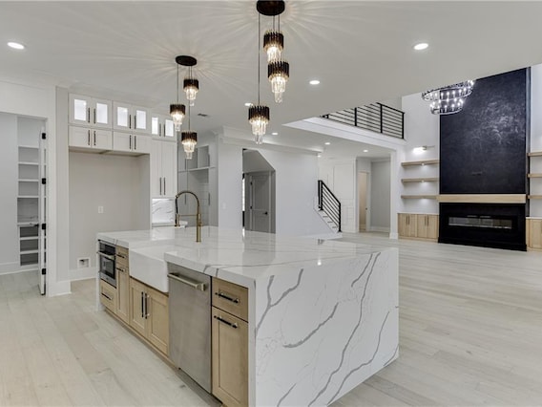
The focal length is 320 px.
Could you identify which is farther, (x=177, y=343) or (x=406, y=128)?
(x=406, y=128)

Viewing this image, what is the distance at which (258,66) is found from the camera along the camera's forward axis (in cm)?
376

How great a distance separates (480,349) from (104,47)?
178 inches

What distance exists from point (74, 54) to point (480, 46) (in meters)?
4.23

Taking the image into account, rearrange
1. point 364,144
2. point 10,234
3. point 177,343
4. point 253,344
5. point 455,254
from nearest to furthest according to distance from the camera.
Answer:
point 253,344, point 177,343, point 10,234, point 455,254, point 364,144

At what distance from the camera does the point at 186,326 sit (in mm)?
2181

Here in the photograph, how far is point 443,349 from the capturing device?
2.81 m

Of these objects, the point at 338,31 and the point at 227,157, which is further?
the point at 227,157

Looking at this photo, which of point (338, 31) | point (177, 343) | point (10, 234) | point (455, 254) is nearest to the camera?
point (177, 343)

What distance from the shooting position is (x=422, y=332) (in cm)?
316

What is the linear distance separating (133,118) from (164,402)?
4.22 m

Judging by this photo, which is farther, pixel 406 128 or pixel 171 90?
pixel 406 128

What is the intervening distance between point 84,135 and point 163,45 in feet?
6.93

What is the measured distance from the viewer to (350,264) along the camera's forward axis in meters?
2.18

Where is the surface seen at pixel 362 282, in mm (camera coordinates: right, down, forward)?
(638, 552, 2270)

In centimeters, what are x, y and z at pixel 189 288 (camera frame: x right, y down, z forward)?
(-54, 56, 212)

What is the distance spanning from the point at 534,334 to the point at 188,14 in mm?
4309

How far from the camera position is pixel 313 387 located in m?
1.92

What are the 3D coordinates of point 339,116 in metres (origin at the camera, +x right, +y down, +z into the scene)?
(1.75, -2.24, 8.32)

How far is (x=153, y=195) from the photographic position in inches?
209

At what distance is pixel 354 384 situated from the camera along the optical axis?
2210 millimetres

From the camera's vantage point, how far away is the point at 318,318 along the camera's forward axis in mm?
1947

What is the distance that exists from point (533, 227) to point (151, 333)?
30.3ft
